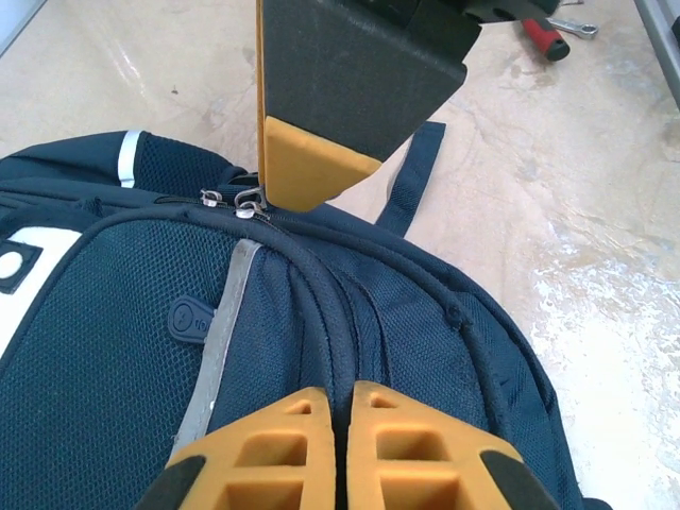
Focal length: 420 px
- Give an estimate of the distance between the spot at pixel 339,130 and the spot at pixel 357,330. (Unit: centimetres) No need to be exact. Return JSON.
- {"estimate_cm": 6}
- From the camera, how far is the spot at pixel 339,130, in centimetres? No need to be exact. Return JSON.
- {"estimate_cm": 12}
- Can you tell how far the spot at pixel 480,104 is from the camera, in centimetres? No need to be exact. Return JSON.
- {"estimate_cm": 36}
- What depth would a depth sensor at the camera report for the spot at pixel 376,415, in centimetres? No need to be exact. Return JSON.
- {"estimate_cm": 7}
- From the camera's viewpoint, is the spot at pixel 357,330 closer in than the spot at pixel 106,98? Return JSON.
- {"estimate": true}
